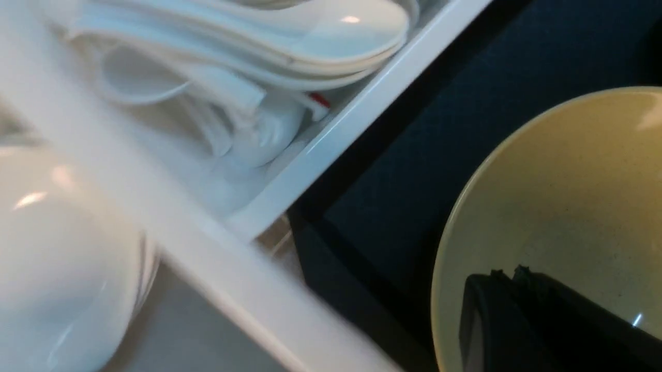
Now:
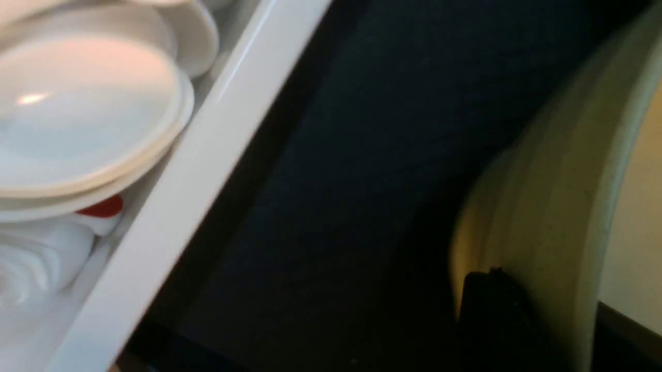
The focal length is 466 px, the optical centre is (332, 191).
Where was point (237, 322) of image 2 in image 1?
[353, 222]
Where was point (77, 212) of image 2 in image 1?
[308, 93]
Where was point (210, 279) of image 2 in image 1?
[342, 188]
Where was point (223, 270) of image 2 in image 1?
[351, 184]
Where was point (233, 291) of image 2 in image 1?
[355, 200]
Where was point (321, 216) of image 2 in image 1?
[423, 160]
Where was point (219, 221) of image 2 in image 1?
[355, 150]
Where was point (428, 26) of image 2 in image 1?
[517, 45]
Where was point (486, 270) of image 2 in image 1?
on the gripper
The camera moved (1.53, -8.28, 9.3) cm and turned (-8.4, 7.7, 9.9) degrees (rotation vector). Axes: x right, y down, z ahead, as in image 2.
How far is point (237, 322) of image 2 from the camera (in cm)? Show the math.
In image 1: (353, 222)
Lens distortion: small
With the camera's turn undone = (353, 222) rotated by (8.4, -7.7, -9.9) degrees = (290, 155)
Disparity in y = 155 - 322 = -167 px
Pixels from centre = 155 - 191 = -36 px
Depth = (focal length × move down - pixels from centre × move ahead) / disparity = (466 × (-8.28) - (-36) × 9.3) / (-167) = (-3858.48 - (-334.8)) / (-167) = -3523.68 / (-167) = 21.1 cm
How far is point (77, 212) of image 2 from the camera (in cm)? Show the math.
In image 1: (308, 93)
Lens distortion: small
With the camera's turn undone = (308, 93) rotated by (8.4, -7.7, -9.9) degrees = (218, 28)
Disparity in y = 28 - 212 = -184 px
Pixels from centre = 28 - 191 = -163 px
Depth = (focal length × move down - pixels from centre × move ahead) / disparity = (466 × (-8.28) - (-163) × 9.3) / (-184) = (-3858.48 - (-1515.9)) / (-184) = -2342.58 / (-184) = 12.7 cm
